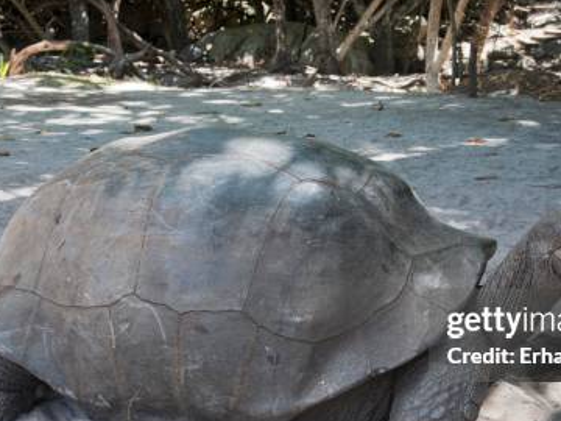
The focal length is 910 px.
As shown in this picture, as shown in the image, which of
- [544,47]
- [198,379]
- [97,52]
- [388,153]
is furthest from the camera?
[544,47]

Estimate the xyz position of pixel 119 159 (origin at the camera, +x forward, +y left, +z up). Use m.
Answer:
(2.81, 0.49, 0.15)

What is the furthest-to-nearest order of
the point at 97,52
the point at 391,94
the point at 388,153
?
the point at 97,52 > the point at 391,94 > the point at 388,153

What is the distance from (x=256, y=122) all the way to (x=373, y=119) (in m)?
1.01

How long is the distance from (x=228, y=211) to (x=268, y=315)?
32cm

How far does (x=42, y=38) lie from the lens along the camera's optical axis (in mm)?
15529

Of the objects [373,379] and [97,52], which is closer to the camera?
[373,379]

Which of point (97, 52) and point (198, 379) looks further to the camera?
point (97, 52)

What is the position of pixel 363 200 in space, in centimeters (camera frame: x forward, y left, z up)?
(260, -24, 3)

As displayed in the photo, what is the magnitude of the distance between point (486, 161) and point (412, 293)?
3.70 metres

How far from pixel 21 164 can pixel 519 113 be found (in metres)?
4.48

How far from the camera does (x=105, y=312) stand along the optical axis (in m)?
2.52

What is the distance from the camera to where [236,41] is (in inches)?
635

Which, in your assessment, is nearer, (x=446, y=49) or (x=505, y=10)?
(x=446, y=49)

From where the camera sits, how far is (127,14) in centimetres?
1835

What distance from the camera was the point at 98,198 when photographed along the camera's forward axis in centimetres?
268

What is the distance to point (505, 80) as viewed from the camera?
1214cm

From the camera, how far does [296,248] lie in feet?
8.09

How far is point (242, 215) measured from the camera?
99.0 inches

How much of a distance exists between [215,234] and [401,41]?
48.6ft

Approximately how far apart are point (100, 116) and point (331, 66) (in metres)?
6.03

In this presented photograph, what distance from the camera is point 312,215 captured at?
2.51 m

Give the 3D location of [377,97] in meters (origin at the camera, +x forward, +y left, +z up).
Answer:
(9.52, -1.03, 1.19)
